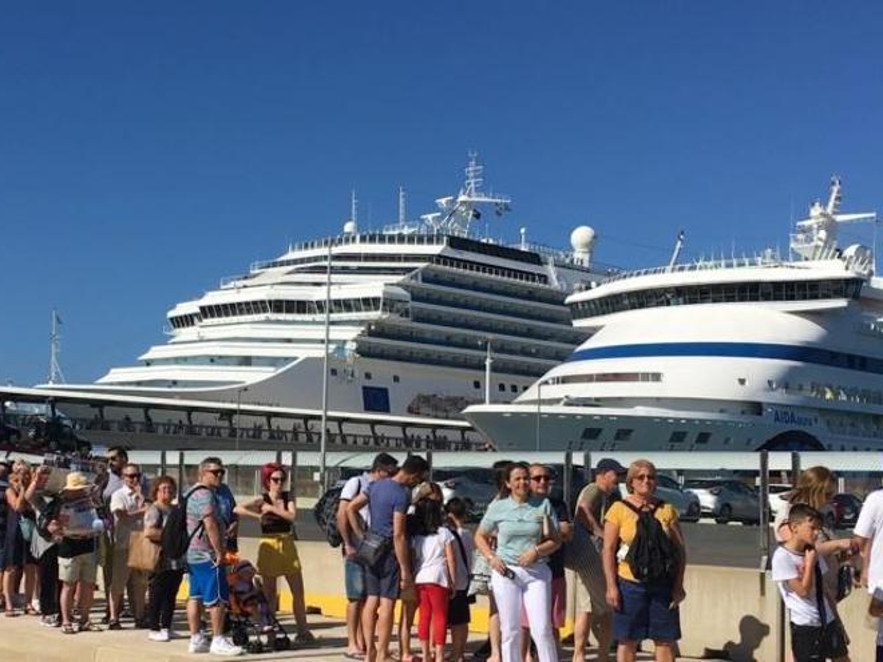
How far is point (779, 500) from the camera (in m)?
13.539
